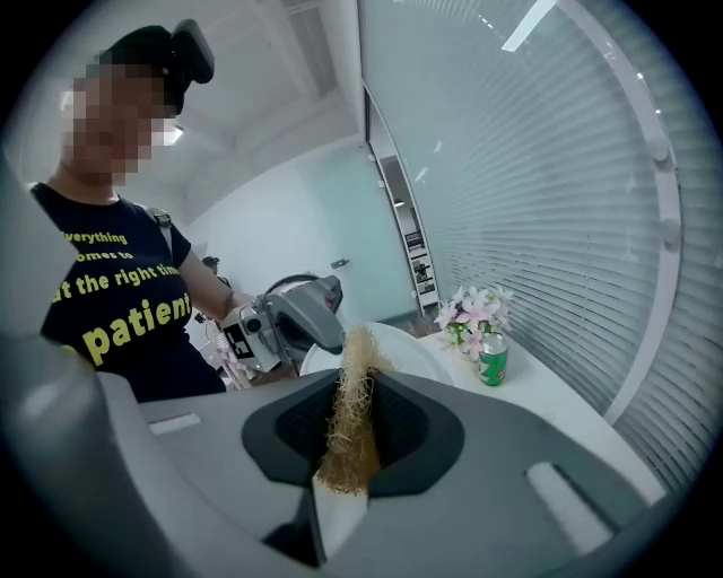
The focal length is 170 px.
### From the camera's point of view, is point (351, 426) more than 0.16 m away?
No.

### Can you measure point (311, 265) to point (221, 245)?
About 1.47 m.

### From the camera, how far is point (376, 303)?
About 2.15 m.

### Estimate the distance between the camera and point (360, 309).
About 2.18 m.

### What's the z-distance of point (311, 265) from the camera?
About 2.09 m.

### Taking point (345, 386) as the closer one, how much farther is point (244, 187)?
About 1.82 m.

### Please report the distance between the lens and point (221, 245).
About 2.08 m.

